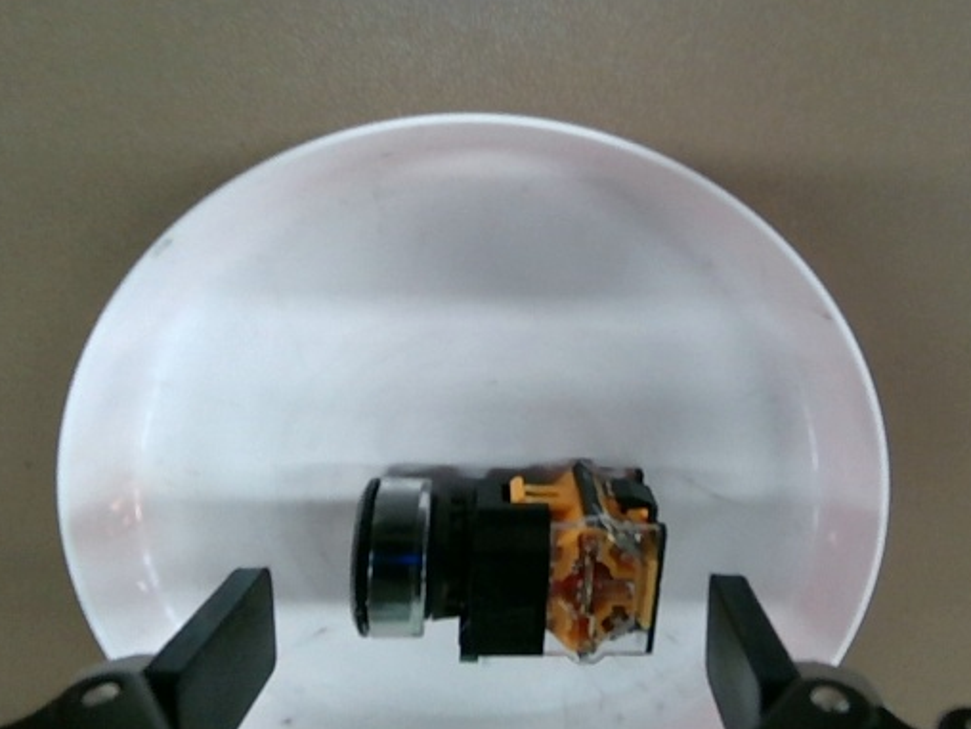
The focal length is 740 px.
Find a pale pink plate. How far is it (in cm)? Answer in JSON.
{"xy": [467, 282], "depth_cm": 16.9}
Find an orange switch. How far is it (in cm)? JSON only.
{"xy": [513, 559], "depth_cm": 15.6}
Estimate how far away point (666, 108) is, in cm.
16.3
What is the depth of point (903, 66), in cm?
16.2
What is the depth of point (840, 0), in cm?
15.8
